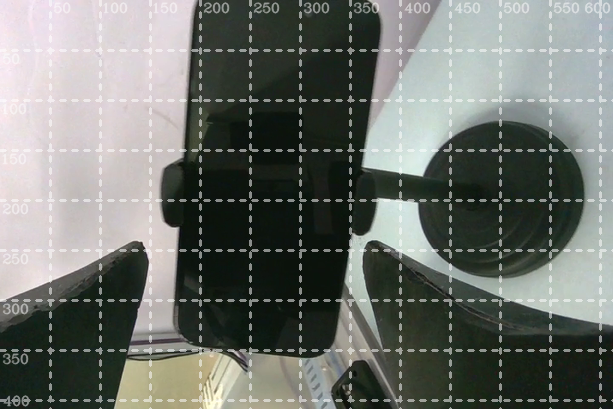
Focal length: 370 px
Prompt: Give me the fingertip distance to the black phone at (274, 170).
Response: 3.3 centimetres

